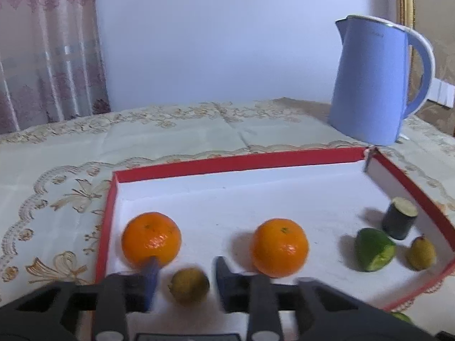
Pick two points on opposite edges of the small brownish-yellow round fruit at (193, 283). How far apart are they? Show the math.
True span ~ 2.3 cm
Edges: (169, 291), (208, 279)
Span in pixels = sqrt((208 - 169)**2 + (291 - 279)**2) = 41 px
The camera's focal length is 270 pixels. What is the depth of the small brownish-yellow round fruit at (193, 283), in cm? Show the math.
Distance = focal length * true span / span in pixels = 270 * 2.3 / 41 = 15.1 cm
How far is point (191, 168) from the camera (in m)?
0.26
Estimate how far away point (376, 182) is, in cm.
27.2
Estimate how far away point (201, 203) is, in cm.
25.6
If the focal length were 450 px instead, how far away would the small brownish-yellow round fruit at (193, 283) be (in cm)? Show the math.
Distance = focal length * true span / span in pixels = 450 * 2.3 / 41 = 25.2 cm
